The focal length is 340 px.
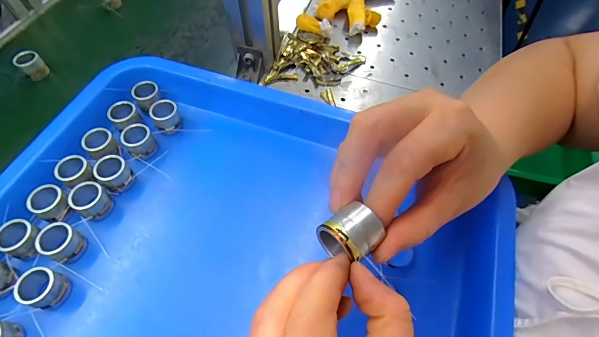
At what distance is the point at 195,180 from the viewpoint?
30.4 centimetres

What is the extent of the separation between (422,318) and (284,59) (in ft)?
0.95

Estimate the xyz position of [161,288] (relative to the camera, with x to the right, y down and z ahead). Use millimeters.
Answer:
(-104, 90, 255)

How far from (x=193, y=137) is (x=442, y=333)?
264 mm

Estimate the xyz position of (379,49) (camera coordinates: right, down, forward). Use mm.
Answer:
(96, -143, 408)

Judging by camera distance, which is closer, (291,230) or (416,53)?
(291,230)

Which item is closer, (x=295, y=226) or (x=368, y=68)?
(x=295, y=226)

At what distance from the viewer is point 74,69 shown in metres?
0.40

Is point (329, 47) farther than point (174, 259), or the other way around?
point (329, 47)

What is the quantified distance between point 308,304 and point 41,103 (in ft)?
1.30

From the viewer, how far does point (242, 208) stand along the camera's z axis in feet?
0.95

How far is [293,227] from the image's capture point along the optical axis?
0.927 feet

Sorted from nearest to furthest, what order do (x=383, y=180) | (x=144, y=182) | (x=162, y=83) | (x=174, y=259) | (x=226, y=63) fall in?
1. (x=383, y=180)
2. (x=174, y=259)
3. (x=144, y=182)
4. (x=162, y=83)
5. (x=226, y=63)

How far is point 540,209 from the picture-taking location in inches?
10.14

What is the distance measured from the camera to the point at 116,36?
0.43 metres

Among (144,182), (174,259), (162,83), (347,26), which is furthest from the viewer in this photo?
(347,26)

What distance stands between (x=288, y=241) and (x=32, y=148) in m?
0.23

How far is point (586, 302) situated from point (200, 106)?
0.33 meters

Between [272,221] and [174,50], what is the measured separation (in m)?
0.26

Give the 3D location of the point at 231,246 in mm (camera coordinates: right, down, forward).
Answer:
(-54, 62, 271)

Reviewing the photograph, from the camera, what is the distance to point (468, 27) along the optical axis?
1.440 ft

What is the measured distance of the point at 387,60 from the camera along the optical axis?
398mm

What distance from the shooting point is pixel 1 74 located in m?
0.38
